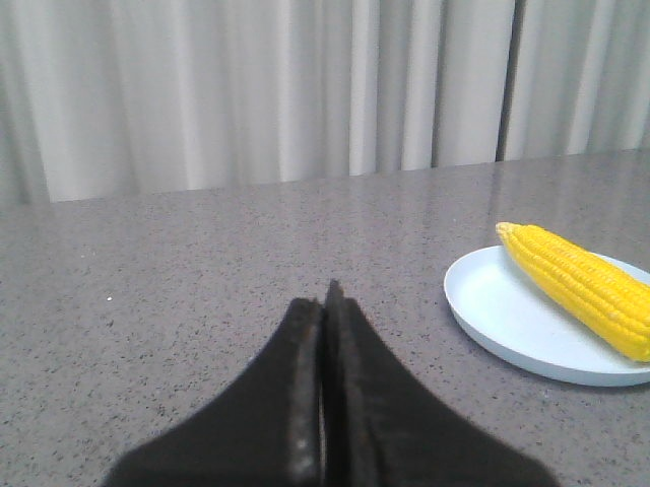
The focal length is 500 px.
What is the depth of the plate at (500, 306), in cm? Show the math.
Actual size ≈ 15.4 cm
Edge pixels: (453, 265), (603, 385)
Size in pixels = √((603 - 453)² + (385 - 265)²) = 192 px
Distance = focal length × actual size / size in pixels = 500 × 15.4 / 192 = 40.1 cm
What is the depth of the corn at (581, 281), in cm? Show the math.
Actual size ≈ 4.6 cm
Edge pixels: (562, 306), (599, 259)
Size in pixels = √((599 - 562)² + (306 - 259)²) = 60 px
Distance = focal length × actual size / size in pixels = 500 × 4.6 / 60 = 38.3 cm
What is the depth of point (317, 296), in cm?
44.6
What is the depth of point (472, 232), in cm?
56.2
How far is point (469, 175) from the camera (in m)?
0.76
